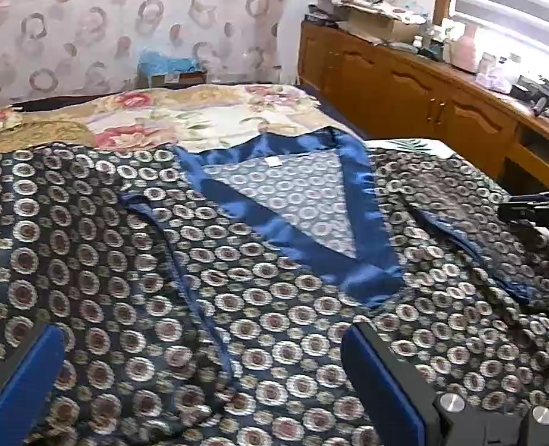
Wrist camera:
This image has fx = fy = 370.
Ranking the blue V-neck collar at (363, 239) and the spot at pixel (74, 50) by depth, the farther comes out as the spot at pixel (74, 50).
The spot at pixel (431, 335) lies at roughly 24 cm from the camera.
Comparing how far the spot at pixel (203, 208) and the spot at pixel (41, 436) are from the camera, the nearer is the spot at pixel (41, 436).
The range from the camera to the spot at pixel (434, 74) is 141 cm.
The estimated depth of the spot at pixel (342, 247) from the camera is 29 cm.
